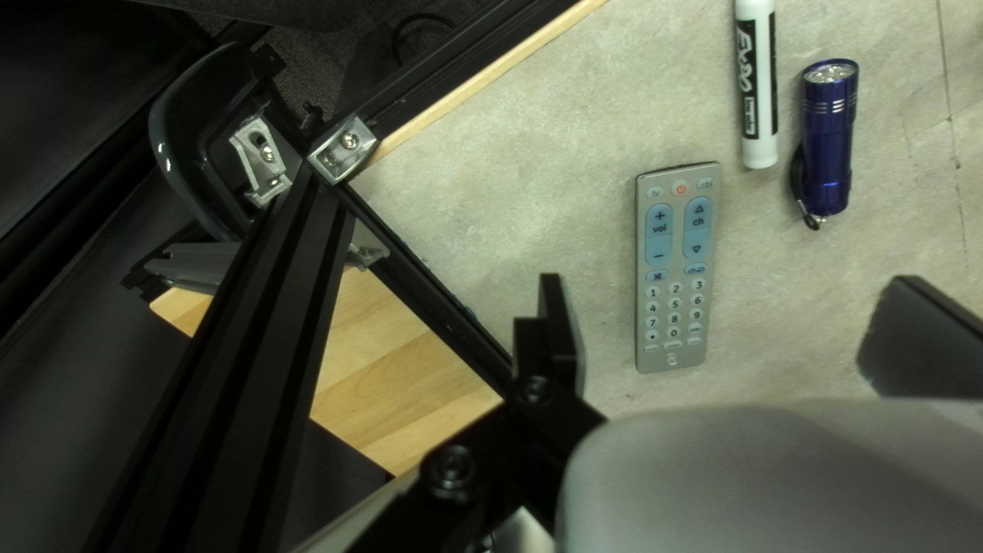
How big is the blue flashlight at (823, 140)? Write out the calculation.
True size ≈ 9.8 cm
Endpoints: (817, 229), (829, 59)
Size in the image = √((829 - 817)² + (229 - 59)²) = 170 px
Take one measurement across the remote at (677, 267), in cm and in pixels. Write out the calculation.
True size ≈ 4.8 cm
Endpoints: (636, 267), (713, 267)
Size in the image = 713 - 636 = 77 px
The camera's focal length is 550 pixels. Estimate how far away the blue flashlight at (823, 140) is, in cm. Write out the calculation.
Depth = focal length · true size / size in the image = 550 · 9.8 / 170 = 31.7 cm
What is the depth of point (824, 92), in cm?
27.9
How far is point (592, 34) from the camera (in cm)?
27.1
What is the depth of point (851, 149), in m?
0.30
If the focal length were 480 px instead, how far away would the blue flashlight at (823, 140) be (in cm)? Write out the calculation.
Depth = focal length · true size / size in the image = 480 · 9.8 / 170 = 27.7 cm
